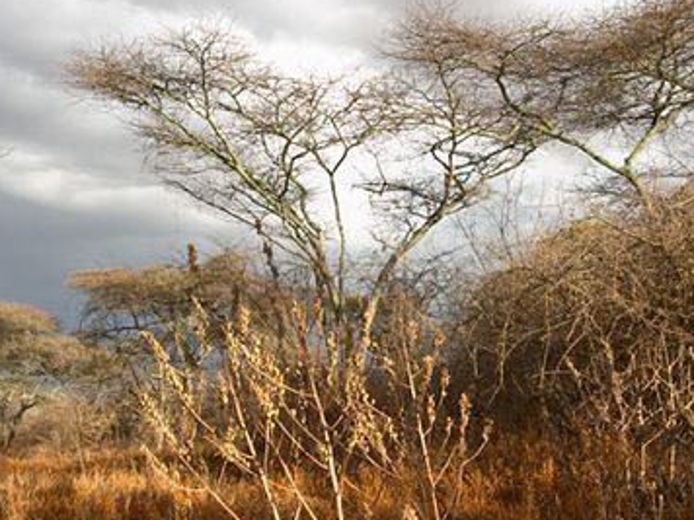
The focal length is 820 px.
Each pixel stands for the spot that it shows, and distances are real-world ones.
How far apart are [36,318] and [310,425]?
19110mm

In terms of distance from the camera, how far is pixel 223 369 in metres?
2.94

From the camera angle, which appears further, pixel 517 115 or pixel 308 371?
pixel 517 115

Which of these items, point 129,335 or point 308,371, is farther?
point 129,335

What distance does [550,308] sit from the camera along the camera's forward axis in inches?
278

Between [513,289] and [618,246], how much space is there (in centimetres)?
157

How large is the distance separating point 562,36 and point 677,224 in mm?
6824

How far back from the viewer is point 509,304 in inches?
296

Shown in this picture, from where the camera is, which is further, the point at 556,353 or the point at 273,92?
the point at 273,92

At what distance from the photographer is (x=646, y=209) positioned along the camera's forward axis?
20.5ft

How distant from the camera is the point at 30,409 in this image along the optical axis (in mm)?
31124

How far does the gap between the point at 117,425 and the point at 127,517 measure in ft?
28.5

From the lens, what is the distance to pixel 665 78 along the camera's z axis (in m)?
11.5

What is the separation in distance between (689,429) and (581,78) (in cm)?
839

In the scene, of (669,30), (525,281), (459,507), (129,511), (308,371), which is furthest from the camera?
(669,30)

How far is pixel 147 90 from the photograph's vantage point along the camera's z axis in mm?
14349

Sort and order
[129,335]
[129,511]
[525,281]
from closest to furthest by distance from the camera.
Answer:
[129,511], [525,281], [129,335]

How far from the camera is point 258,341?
8.45 ft

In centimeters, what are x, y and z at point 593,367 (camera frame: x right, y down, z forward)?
(190, 82, 616)

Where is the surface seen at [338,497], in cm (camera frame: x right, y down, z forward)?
(-2, 72, 244)

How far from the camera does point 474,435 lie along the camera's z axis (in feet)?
26.8

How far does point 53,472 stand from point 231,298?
5451 mm

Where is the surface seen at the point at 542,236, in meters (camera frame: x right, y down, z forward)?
(1.98, -0.23, 8.19)
